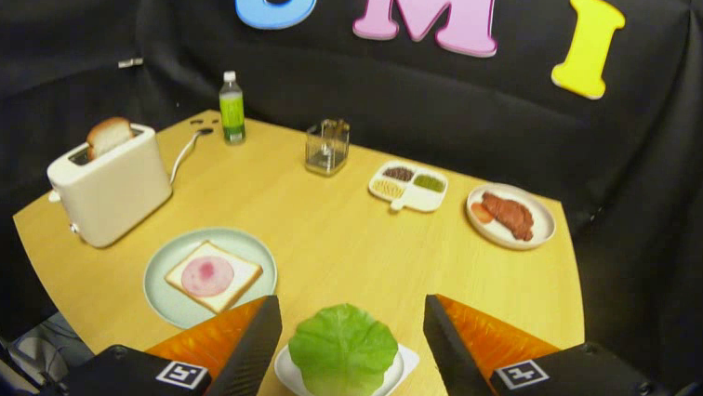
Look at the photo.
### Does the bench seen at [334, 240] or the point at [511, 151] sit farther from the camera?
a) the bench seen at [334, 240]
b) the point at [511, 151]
b

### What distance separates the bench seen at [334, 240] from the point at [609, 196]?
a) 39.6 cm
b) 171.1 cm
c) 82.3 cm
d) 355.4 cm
c

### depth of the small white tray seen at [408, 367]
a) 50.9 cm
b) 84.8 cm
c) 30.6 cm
c

